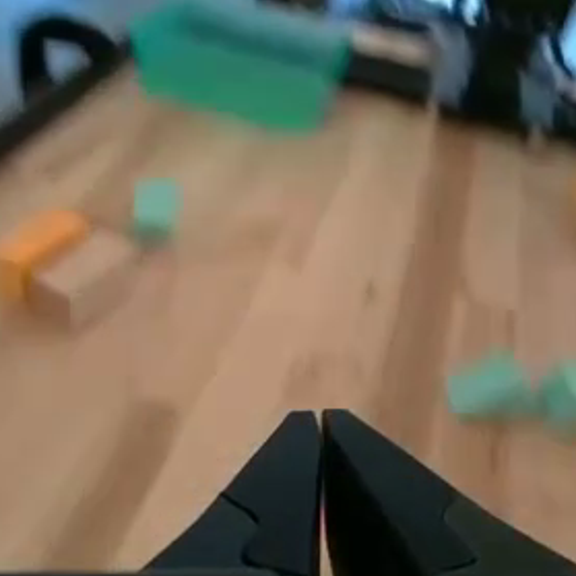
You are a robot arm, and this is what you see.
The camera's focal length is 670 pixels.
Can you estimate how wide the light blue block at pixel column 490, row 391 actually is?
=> Approx. 4.6 cm.
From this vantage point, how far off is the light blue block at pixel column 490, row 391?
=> Approx. 38.6 cm.
